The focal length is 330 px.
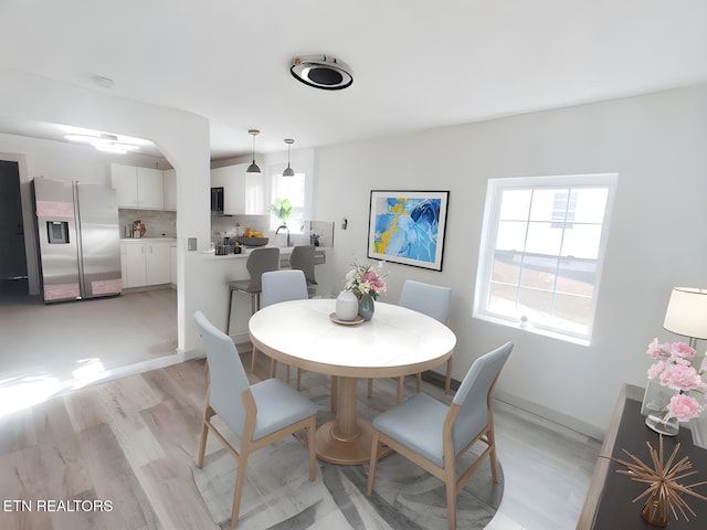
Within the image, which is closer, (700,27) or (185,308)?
(700,27)

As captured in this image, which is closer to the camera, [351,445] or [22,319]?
[351,445]

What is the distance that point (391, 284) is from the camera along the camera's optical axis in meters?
3.61

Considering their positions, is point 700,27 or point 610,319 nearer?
point 700,27

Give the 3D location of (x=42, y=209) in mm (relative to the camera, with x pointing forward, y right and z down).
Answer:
(4562, -4330, -777)

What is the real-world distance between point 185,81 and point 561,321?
3292mm

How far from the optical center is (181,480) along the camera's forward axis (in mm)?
1821

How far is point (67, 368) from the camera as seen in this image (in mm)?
2951

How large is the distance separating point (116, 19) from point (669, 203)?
3.18 meters

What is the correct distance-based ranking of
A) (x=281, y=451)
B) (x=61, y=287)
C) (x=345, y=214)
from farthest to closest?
(x=61, y=287) > (x=345, y=214) > (x=281, y=451)

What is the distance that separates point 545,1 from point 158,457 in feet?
9.79

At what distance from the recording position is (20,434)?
2.10 meters

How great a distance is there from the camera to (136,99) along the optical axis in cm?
266

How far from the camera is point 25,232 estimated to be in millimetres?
4957

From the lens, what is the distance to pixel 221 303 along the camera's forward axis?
11.5ft

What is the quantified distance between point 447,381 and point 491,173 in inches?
71.3

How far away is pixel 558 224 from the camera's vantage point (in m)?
2.57

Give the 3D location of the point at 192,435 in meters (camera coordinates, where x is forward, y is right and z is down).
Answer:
(2.19, -1.07, 1.14)

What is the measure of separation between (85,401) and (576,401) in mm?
3693

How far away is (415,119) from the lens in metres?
2.84

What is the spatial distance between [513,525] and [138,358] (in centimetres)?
335

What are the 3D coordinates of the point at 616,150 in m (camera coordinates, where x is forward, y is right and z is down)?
(2.17, 1.74, -0.76)

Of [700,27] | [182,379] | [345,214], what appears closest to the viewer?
[700,27]
